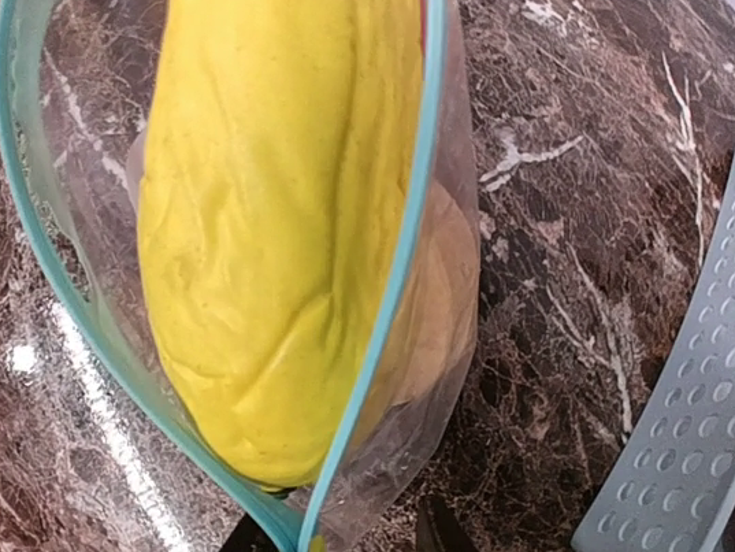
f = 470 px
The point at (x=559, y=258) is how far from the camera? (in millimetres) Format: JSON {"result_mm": 204}
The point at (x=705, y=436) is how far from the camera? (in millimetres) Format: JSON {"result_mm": 131}
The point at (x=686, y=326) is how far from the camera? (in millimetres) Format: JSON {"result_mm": 191}
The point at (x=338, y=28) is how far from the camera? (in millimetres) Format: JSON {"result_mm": 58}
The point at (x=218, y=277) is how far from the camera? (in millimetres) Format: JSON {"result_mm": 61}
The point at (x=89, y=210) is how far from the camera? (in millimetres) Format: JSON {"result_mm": 190}
